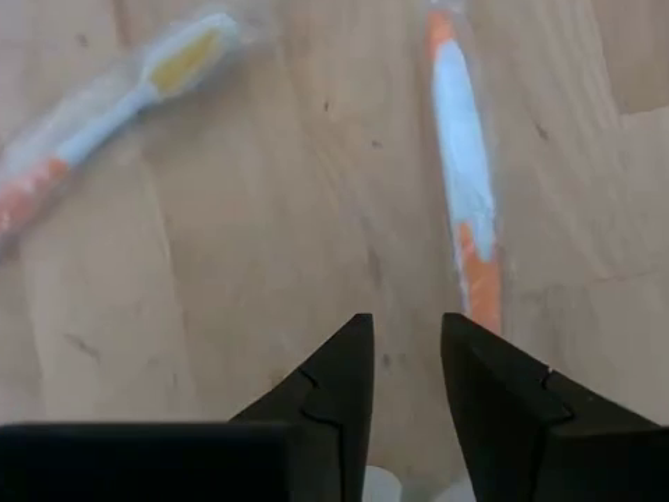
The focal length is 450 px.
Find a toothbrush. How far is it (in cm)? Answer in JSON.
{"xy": [459, 120], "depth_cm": 13.5}
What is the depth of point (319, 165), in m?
0.14
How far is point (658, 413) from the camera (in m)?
0.13
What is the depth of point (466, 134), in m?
0.14
